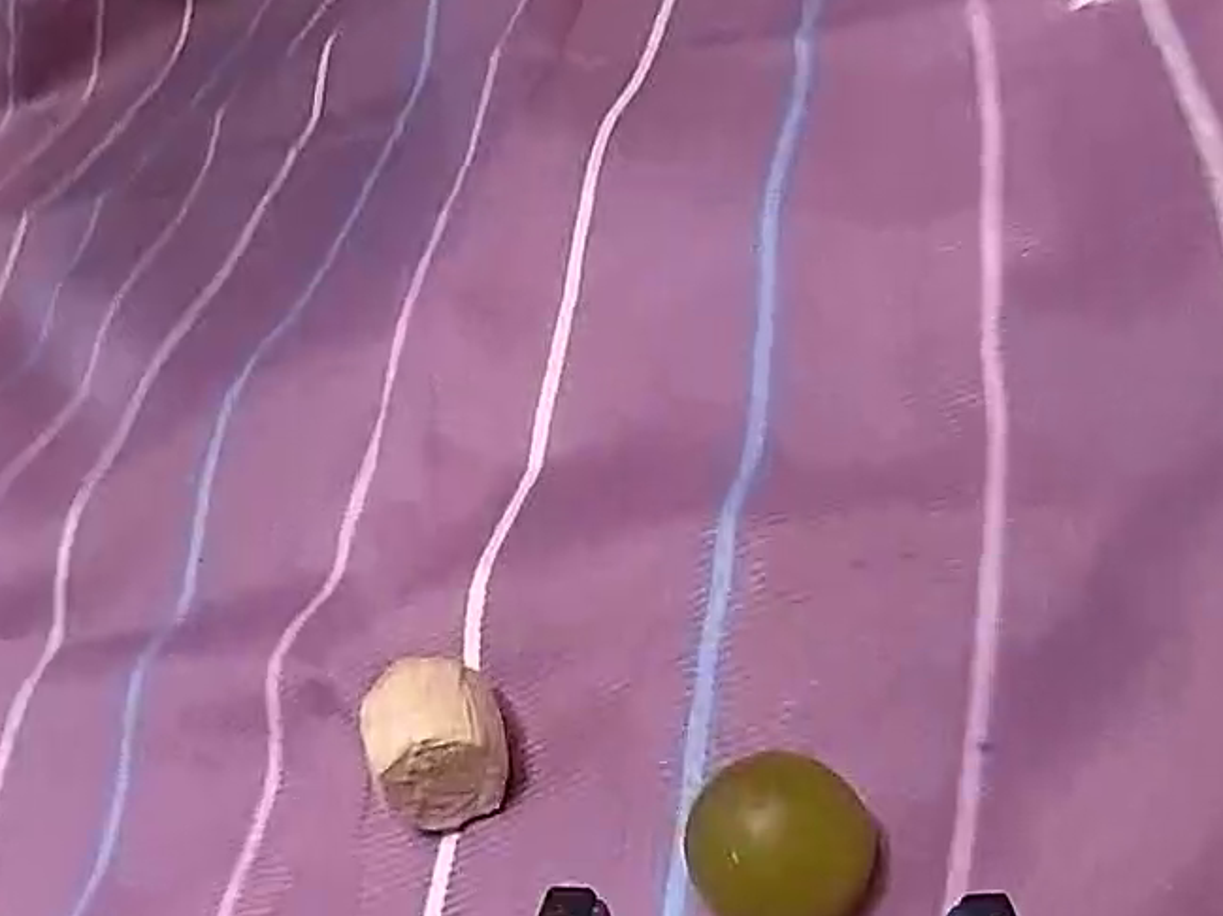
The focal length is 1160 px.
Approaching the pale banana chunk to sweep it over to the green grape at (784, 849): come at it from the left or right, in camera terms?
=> Left
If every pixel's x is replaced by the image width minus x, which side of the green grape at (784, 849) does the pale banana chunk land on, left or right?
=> Right
